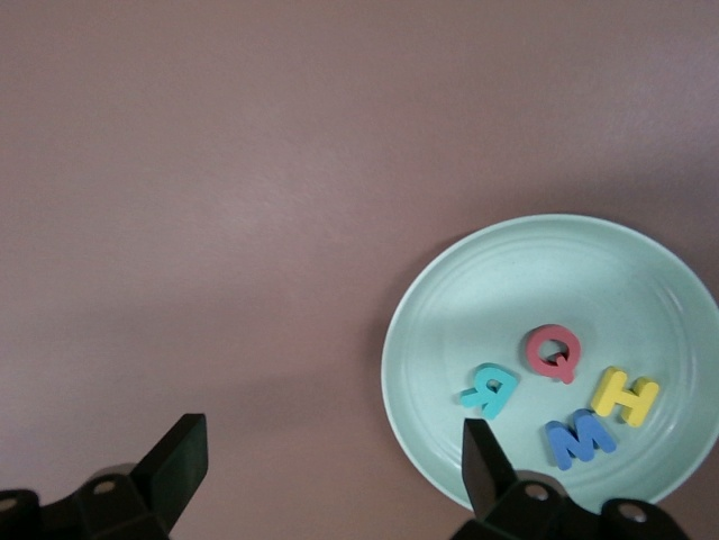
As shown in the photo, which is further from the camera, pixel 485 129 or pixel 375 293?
pixel 375 293

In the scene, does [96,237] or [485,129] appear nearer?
[485,129]

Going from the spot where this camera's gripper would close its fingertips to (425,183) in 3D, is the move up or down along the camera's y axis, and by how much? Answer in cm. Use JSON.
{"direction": "up", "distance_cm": 12.0}

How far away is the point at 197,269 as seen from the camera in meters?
0.32

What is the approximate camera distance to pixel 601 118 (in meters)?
0.26

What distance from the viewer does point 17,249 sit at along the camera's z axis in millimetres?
337

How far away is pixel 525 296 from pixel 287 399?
0.599 feet

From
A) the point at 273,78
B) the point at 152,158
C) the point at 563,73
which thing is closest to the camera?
the point at 563,73

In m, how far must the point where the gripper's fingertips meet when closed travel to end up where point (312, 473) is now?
0.19

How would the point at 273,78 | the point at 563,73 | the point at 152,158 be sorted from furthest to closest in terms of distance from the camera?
1. the point at 152,158
2. the point at 273,78
3. the point at 563,73

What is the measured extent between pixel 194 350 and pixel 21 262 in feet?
0.51

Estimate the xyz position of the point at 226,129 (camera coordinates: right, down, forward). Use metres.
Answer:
(-0.093, -0.098, 0.295)

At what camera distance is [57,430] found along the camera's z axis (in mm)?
359

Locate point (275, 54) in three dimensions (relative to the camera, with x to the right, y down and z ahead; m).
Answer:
(-0.057, -0.143, 0.281)

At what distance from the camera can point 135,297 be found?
0.33m

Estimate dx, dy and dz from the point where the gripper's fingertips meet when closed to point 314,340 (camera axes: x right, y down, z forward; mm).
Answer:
(-24, -16, 145)

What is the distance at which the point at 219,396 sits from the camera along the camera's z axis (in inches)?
12.95

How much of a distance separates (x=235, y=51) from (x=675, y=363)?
34.2 cm

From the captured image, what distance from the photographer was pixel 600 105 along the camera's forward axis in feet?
0.84

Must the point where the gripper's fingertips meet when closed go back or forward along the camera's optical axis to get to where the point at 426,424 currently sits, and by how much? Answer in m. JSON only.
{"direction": "forward", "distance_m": 0.128}

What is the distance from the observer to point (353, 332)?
30.3 centimetres

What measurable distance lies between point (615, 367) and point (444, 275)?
4.81 inches

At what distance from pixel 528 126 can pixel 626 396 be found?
0.580ft

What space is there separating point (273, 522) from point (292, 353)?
142mm

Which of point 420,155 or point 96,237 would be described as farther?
point 96,237

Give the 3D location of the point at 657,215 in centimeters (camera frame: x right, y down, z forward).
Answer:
(17.8, -3.6, 26.1)

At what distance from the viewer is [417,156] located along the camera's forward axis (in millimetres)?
278
